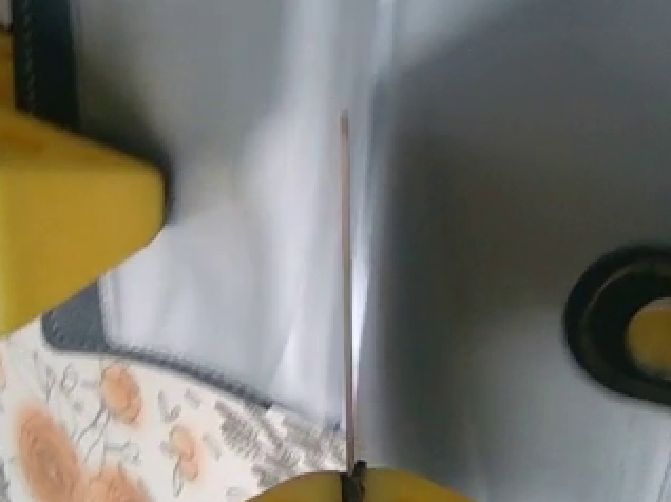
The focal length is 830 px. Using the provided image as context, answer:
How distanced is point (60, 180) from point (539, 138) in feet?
0.265

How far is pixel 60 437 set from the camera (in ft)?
0.830

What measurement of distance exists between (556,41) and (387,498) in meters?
0.069

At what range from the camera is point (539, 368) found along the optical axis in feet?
0.430

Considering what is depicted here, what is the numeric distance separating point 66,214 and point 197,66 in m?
0.038

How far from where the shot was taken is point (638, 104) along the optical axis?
11.1 centimetres

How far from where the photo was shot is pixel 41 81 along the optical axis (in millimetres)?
169

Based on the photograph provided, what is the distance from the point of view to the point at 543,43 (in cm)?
11.7

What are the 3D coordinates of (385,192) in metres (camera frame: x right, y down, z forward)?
(0.009, -0.010, 0.143)

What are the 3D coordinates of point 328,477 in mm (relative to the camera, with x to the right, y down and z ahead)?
(-1, 24, 88)

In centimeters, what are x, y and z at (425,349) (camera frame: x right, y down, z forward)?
(1.6, 1.7, 14.6)

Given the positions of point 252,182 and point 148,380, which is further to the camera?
point 148,380

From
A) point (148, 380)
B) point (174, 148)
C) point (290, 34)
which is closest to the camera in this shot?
point (290, 34)

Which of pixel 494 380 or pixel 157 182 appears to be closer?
pixel 494 380

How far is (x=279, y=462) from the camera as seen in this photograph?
186 millimetres

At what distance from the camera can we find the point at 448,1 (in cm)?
12.6

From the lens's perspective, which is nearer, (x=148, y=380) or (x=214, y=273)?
(x=214, y=273)

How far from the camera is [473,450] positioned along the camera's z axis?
0.144m

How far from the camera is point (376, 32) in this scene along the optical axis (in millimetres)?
136

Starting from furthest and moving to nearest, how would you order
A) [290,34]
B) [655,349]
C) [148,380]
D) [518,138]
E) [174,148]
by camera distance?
[148,380] > [174,148] > [290,34] > [518,138] > [655,349]

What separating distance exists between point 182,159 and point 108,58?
0.026m
